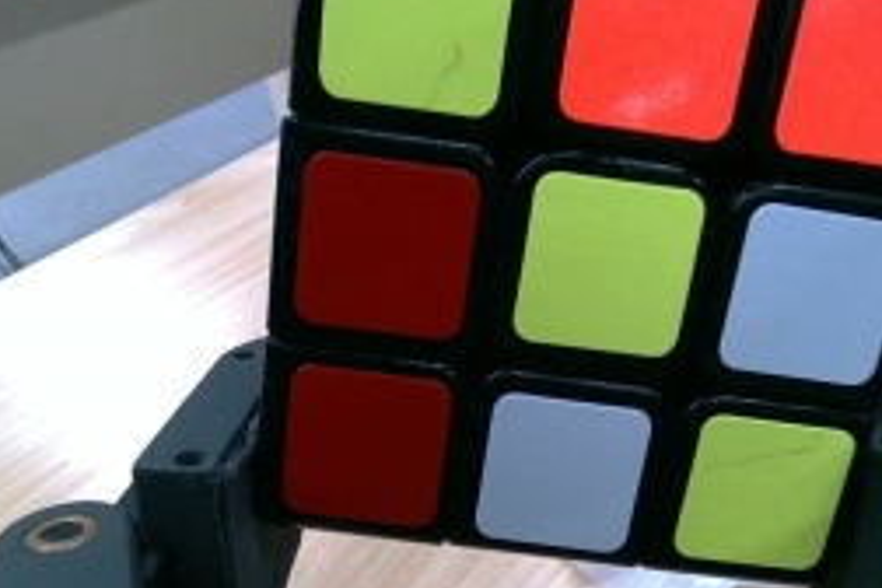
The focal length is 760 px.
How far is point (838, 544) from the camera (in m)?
0.082
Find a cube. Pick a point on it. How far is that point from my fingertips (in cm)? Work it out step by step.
Where the fingertips would meet: pixel (518, 387), depth ~ 11.2 cm
Cube: pixel (603, 253), depth ~ 7.4 cm
Ahead = object depth - fingertip depth = 7.4 - 11.2 = -3.8 cm
Right of the fingertips ~ 0.5 cm
Down from the fingertips ~ -1.4 cm
Straight-line distance = sqrt(ahead**2 + right**2 + down**2) = sqrt((-3.8)**2 + 0.5**2 + (-1.4)**2) = 4.1 cm
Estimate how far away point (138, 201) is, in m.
2.057
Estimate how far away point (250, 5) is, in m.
1.636
